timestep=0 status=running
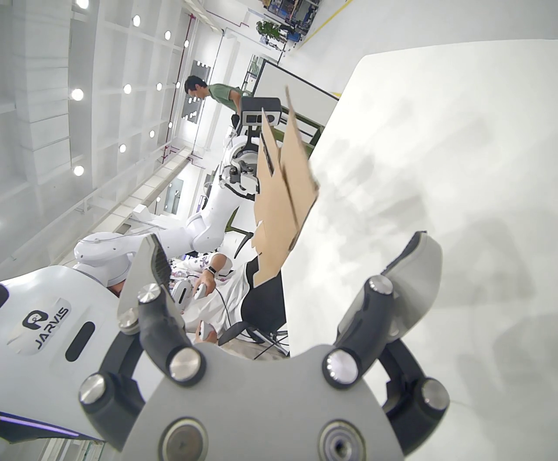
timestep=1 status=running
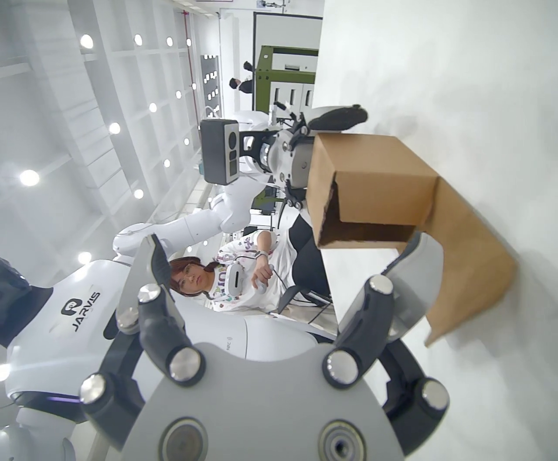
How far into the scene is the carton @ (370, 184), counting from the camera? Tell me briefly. 5.8 inches or so.
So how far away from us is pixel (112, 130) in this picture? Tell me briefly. It's roughly 180.7 inches from the lens.
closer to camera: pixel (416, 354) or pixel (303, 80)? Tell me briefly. Closer: pixel (416, 354)
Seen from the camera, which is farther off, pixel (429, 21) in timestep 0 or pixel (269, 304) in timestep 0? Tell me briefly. Pixel (429, 21) in timestep 0 is further.
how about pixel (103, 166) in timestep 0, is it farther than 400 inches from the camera No.
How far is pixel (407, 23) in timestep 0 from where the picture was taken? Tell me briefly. I'd estimate 52.7 inches.
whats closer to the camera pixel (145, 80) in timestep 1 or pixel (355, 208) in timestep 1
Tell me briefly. pixel (355, 208) in timestep 1
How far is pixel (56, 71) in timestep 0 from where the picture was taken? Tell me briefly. I'd estimate 128.7 inches.
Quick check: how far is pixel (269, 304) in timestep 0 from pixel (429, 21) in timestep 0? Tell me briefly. That's roughly 74.7 inches.
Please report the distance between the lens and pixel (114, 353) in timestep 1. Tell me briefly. Depth: 2.7 inches.
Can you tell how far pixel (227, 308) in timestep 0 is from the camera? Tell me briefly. Looks like 39.9 inches.
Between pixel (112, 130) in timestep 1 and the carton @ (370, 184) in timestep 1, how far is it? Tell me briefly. Somewhere around 241.2 inches.
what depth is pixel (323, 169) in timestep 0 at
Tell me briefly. 22.1 inches, roughly.
